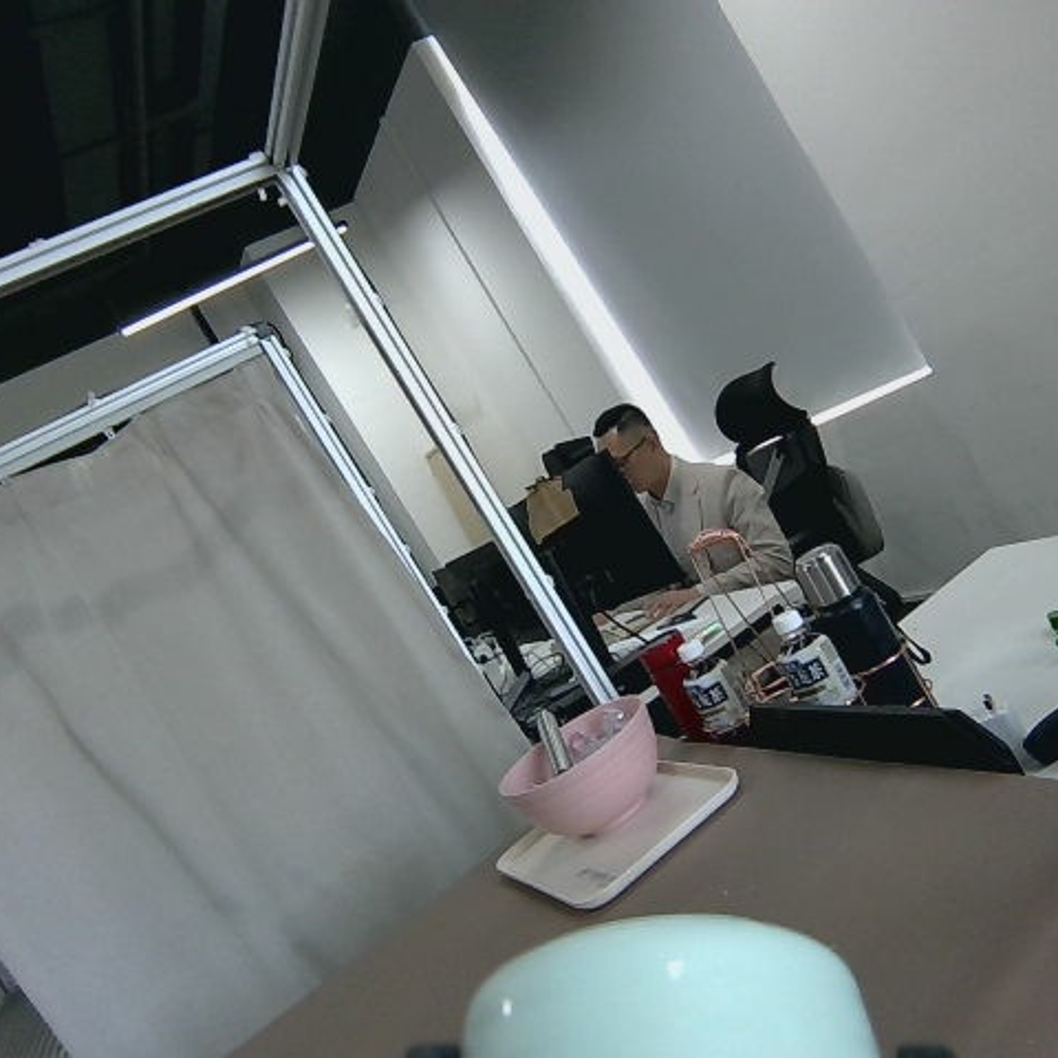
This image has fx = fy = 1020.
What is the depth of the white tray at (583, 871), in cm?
113.0
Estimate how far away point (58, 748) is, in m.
1.70
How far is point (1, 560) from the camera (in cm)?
172.6
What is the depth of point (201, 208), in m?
1.32
